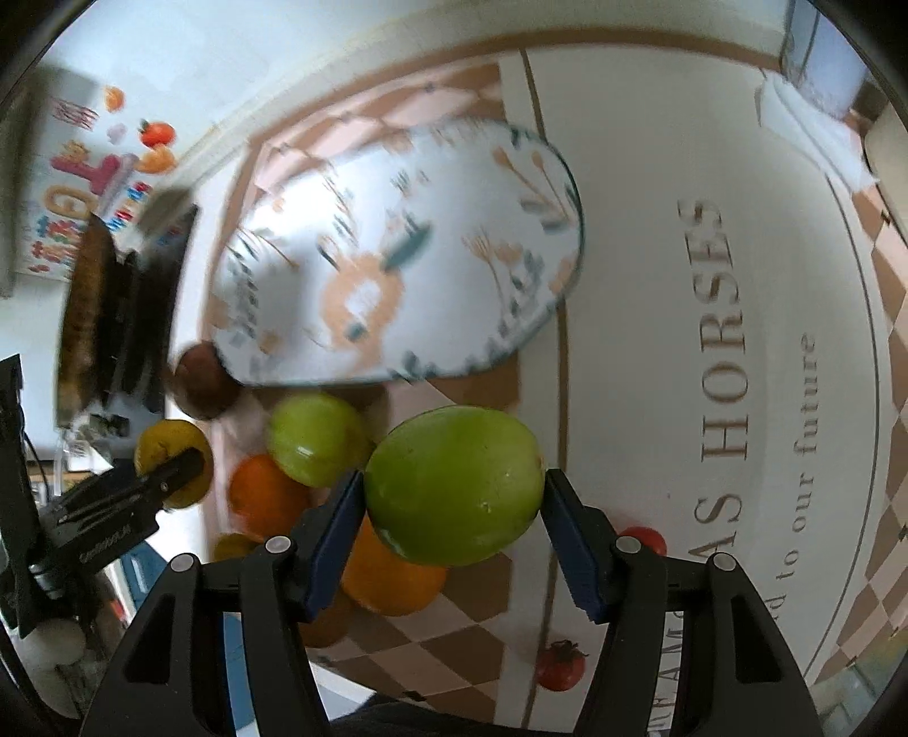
The breadth of the green fruit located at (x=455, y=479) is about 54 mm.
Of the pair the plate located at (x=420, y=257) and the green fruit located at (x=455, y=479), the one farther out is the plate.
